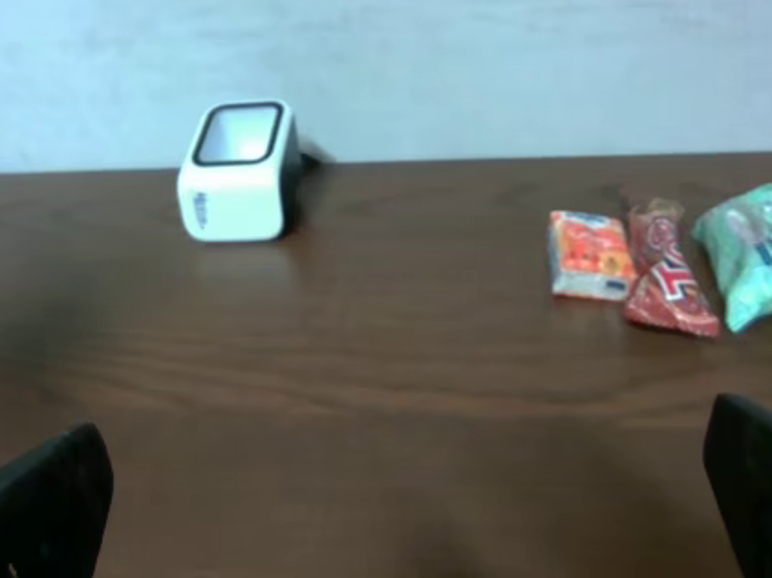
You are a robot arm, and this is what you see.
Since the small orange packet near (x=591, y=256) won't move, the mint-green foil packet near (x=763, y=253) must go to the left in the image to meet it.
Measured along the camera's axes, the move that sends the red-brown wrapped bar near (x=664, y=269) to where the small orange packet near (x=591, y=256) is comes to 3.9 centimeters to the left, 0.8 centimeters up and 2.2 centimeters forward.
